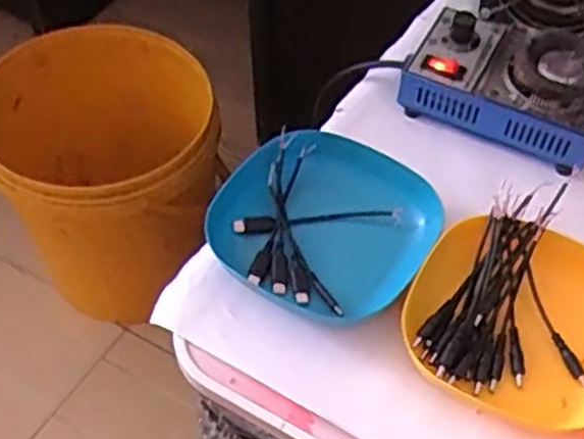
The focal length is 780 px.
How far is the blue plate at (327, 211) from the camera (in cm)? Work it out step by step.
Edges: (235, 169), (412, 278)
Real size ~ 14.2 cm
Apparent size = sqrt((412 - 235)**2 + (278 - 169)**2) = 208 px
Depth = focal length * real size / apparent size = 780 * 14.2 / 208 = 53.2 cm
